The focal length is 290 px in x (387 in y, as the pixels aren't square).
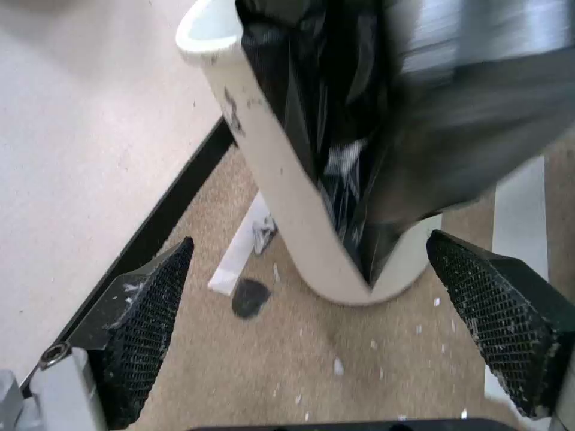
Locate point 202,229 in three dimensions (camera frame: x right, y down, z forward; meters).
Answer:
(-0.168, 0.016, 0.569)

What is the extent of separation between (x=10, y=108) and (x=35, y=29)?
0.089 meters

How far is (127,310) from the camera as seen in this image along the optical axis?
0.082 metres

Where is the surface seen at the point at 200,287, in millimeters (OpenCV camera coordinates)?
(-148, 86, 487)

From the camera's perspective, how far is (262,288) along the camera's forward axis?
0.440m

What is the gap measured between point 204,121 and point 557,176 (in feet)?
2.016

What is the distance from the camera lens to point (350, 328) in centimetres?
34.5

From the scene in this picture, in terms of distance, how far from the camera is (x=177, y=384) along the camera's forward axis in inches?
15.67

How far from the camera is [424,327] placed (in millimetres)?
306

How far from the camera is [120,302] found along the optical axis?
0.085m

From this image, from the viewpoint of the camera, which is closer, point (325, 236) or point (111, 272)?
point (325, 236)

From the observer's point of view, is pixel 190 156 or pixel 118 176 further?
pixel 190 156

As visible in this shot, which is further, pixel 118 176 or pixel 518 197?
pixel 118 176

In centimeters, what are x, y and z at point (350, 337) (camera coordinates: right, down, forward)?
(7.3, 10.4, 33.9)

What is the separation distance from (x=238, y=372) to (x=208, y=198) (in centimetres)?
32.0

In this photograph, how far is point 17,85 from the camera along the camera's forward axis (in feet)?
1.267

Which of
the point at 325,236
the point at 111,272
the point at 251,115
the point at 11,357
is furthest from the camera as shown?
the point at 111,272

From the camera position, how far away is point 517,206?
34.4 cm

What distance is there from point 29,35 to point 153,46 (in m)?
0.185

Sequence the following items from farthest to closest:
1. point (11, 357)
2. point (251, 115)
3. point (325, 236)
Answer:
point (11, 357), point (325, 236), point (251, 115)

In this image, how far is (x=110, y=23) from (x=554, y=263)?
2.154 ft

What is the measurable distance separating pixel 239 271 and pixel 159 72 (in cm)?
33.4

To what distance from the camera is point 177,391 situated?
0.392 m
